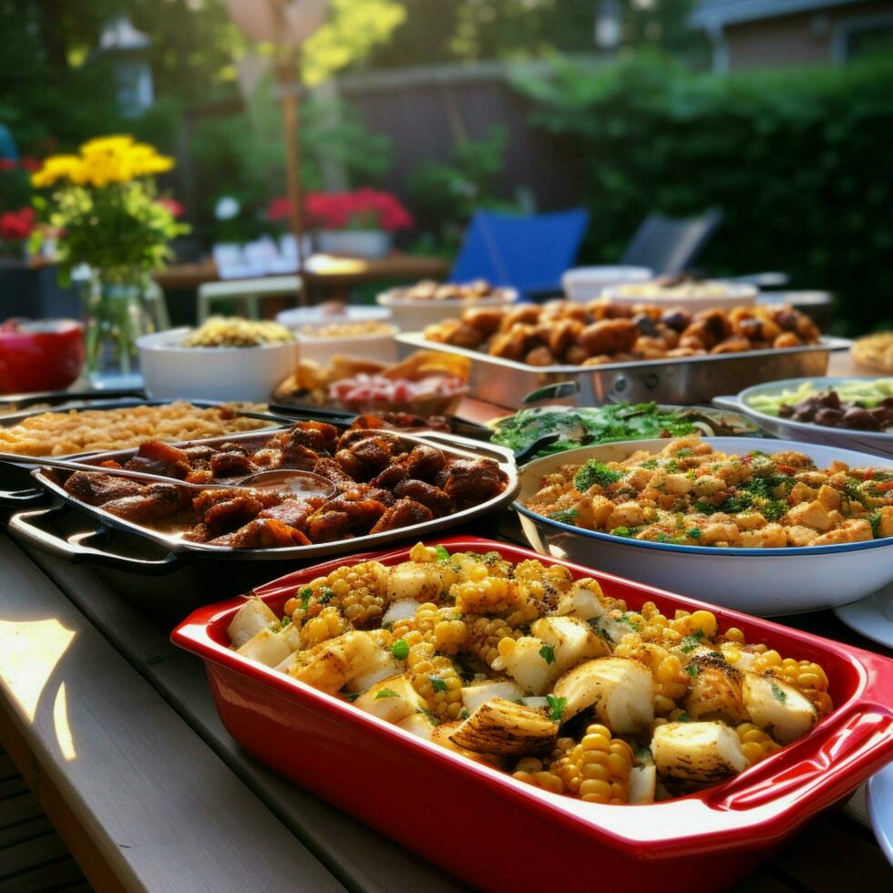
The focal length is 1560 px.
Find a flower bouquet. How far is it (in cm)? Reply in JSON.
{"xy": [109, 240], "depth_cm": 218.2}
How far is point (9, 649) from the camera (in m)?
1.348
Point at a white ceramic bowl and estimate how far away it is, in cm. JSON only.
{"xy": [211, 368], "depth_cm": 190.0}
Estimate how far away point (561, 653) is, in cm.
114.6
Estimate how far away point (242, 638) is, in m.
1.193
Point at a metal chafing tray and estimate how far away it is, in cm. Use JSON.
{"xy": [632, 375], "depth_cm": 182.2}
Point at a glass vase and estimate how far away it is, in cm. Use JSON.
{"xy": [115, 329], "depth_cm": 219.6}
